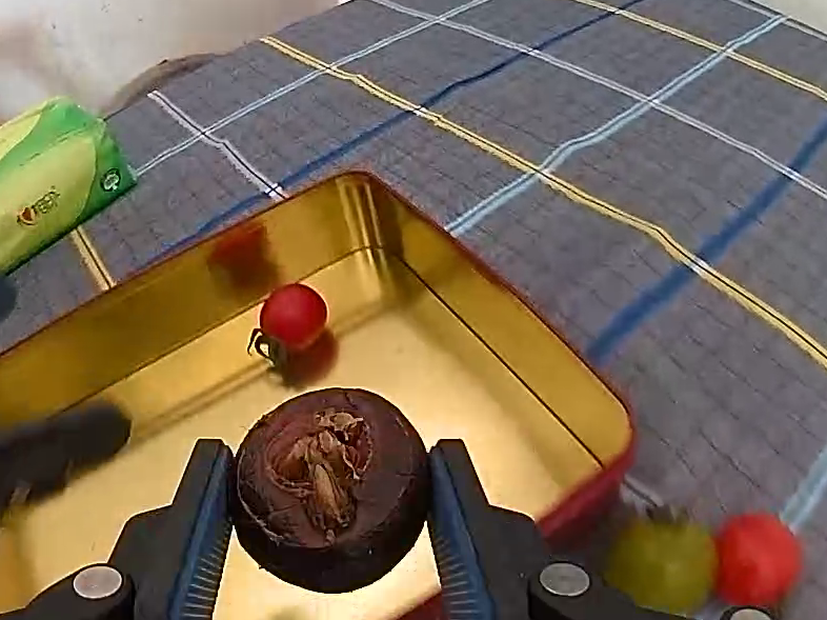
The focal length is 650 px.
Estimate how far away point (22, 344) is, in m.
0.26
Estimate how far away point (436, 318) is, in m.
0.28
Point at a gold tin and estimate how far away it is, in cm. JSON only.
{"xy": [544, 358], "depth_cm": 21.6}
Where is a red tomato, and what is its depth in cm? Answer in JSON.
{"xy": [294, 314], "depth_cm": 26.8}
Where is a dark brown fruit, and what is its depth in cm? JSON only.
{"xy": [330, 490], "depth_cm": 10.6}
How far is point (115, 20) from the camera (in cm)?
94.1
